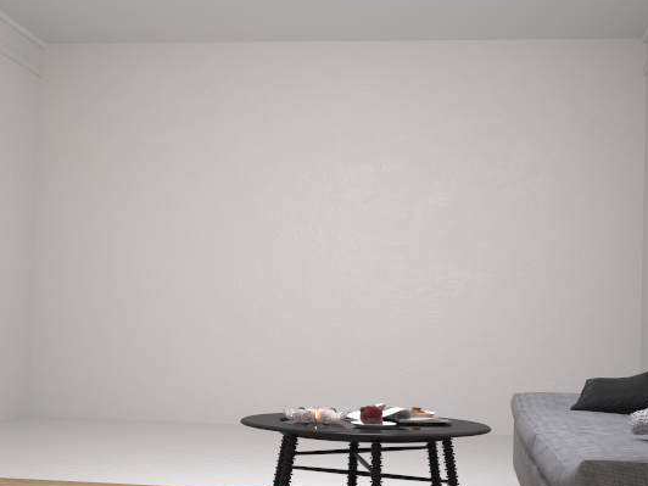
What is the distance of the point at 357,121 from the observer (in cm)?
902

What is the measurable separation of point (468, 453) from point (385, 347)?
1791mm

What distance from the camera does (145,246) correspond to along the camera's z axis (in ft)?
30.0

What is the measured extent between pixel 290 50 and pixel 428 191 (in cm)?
167

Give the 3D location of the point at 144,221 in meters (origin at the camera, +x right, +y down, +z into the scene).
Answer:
(-1.53, -0.18, 9.17)

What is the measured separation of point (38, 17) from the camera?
8625 mm

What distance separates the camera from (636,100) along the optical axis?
8759 millimetres

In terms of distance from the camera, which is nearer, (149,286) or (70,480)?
(70,480)

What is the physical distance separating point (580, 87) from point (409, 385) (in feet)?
9.11

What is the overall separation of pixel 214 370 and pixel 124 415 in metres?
0.87

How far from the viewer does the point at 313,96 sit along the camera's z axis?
908 centimetres

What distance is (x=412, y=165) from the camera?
352 inches

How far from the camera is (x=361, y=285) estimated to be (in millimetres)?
8902

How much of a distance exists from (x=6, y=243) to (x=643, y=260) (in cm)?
509

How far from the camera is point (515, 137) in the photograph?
885 cm

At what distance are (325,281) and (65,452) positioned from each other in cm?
302

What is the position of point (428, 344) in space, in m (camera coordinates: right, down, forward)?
(0.85, 0.83, 8.79)

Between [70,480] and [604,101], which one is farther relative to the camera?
[604,101]

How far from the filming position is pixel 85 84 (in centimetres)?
934

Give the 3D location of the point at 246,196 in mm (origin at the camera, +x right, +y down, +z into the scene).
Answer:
(-651, -386, 9078)

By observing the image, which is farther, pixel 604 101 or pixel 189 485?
pixel 604 101
